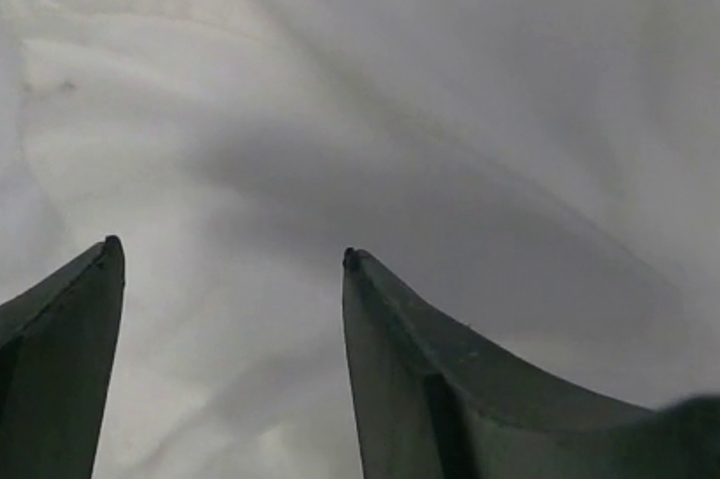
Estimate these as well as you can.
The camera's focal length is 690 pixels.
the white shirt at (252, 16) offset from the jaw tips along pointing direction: 6.6 cm
